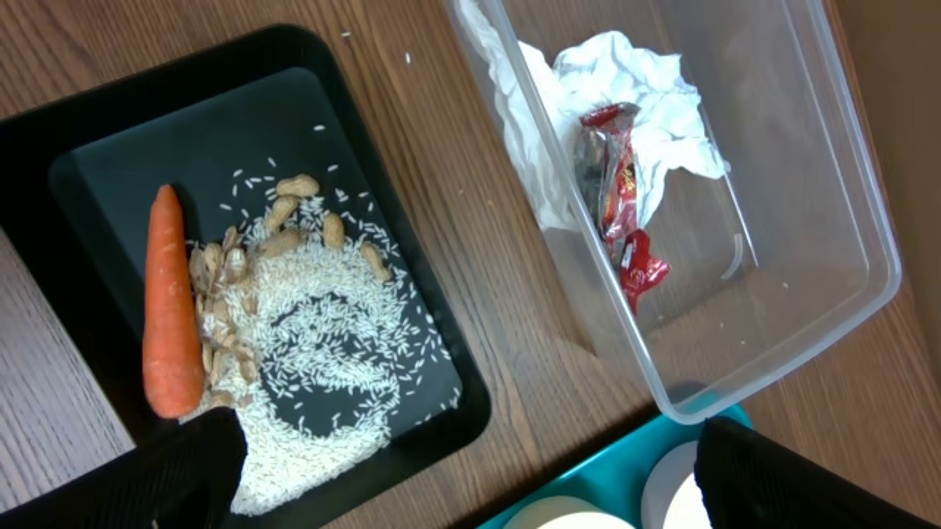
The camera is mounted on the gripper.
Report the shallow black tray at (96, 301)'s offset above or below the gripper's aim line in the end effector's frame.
2.7 in down
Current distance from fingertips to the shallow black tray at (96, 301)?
11.1 in
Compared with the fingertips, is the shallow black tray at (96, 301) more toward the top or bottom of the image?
top
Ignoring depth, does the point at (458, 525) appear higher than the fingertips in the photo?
no
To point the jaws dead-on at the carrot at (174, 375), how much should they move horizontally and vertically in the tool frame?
6.7 in to the left, 4.0 in down
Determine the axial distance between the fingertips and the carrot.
5.6 in
